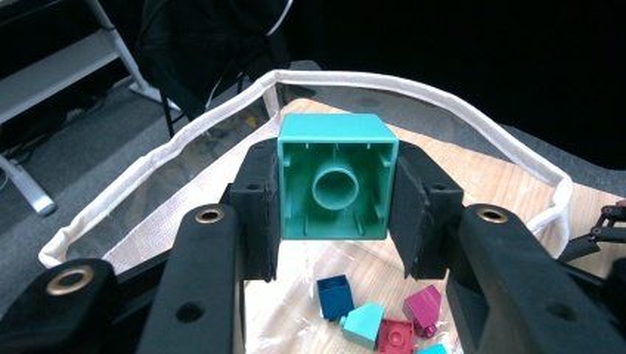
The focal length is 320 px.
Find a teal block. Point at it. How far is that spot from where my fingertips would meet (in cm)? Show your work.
Where the fingertips would meet: pixel (327, 163), depth: about 10.8 cm
Teal block: pixel (359, 323), depth: about 28.7 cm
Ahead = object depth - fingertip depth = 28.7 - 10.8 = 17.9 cm
Right of the fingertips: about 3.7 cm
Down from the fingertips: about 13.6 cm
Distance = sqrt(ahead^2 + right^2 + down^2) = sqrt(17.9^2 + 3.7^2 + 13.6^2) = 22.8 cm
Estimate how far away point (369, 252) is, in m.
0.366
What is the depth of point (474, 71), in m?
0.888
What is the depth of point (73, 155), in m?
1.639
